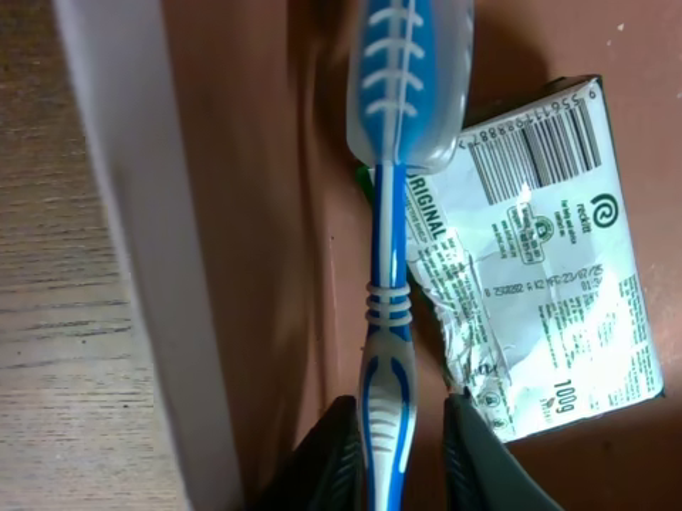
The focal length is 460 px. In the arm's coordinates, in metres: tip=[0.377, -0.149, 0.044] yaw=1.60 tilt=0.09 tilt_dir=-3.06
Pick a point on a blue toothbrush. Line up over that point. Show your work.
Blue toothbrush: pixel (405, 97)
Spot straight below the gripper: (399, 419)
Error right in the image ≈ 0.001 m
Error up in the image ≈ 0.062 m
Image right, in the arm's axes = (cos(yaw), sin(yaw)) = (cos(1.60), sin(1.60)) = (-0.029, 1.000)
Image up, in the arm's axes = (-sin(yaw), cos(yaw)) = (-1.000, -0.029)
Move = error right * image right + error up * image up = 0.001 * (-0.029, 1.000) + 0.062 * (-1.000, -0.029) = (-0.062, -0.001) m
Target = tip + move = (0.377, -0.149) + (-0.062, -0.001) = (0.315, -0.150) m
Distance to move = sqrt((-0.062)^2 + (-0.001)^2) = 0.062 m
Lined up before moving (within 0.02 m)? 0.062 >= 0.02, so no
